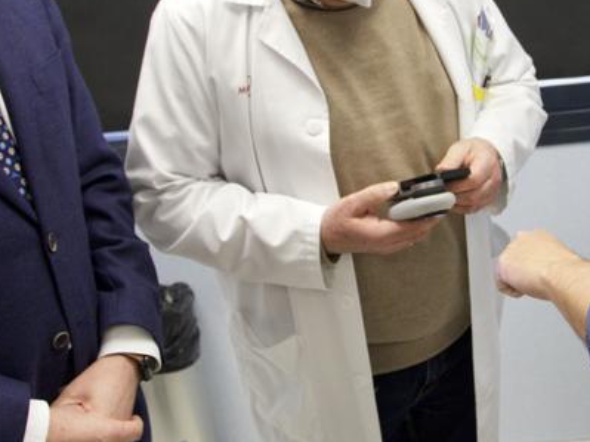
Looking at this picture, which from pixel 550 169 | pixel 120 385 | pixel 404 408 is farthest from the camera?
pixel 550 169

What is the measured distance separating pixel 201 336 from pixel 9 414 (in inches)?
57.2

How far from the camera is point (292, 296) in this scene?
1.45m

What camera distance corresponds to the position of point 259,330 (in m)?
1.51

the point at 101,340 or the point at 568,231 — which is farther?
the point at 568,231

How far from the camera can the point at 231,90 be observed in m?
1.42

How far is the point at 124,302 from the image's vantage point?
52.5 inches

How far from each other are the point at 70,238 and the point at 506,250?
0.53 meters

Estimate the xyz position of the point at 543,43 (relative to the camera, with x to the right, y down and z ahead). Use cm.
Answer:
(58, -42, 219)

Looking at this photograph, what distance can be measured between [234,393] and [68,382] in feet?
4.59

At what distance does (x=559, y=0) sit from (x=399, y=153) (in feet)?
3.09

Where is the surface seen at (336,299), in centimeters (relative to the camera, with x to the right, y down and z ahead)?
(6, 11, 142)

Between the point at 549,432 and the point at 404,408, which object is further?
the point at 549,432

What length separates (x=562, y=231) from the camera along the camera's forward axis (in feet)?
7.48

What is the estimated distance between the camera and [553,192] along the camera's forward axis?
226cm

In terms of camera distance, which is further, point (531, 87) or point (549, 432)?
point (549, 432)

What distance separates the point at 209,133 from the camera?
146 centimetres

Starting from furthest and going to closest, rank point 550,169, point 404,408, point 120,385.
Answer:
point 550,169 → point 404,408 → point 120,385

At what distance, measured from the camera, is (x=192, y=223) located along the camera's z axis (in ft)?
4.62

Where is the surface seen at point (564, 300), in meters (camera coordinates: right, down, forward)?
(0.29, 0.09, 1.01)

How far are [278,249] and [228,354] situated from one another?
1.32 meters

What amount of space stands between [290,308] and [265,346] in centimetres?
8

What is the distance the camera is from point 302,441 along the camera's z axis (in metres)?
1.52
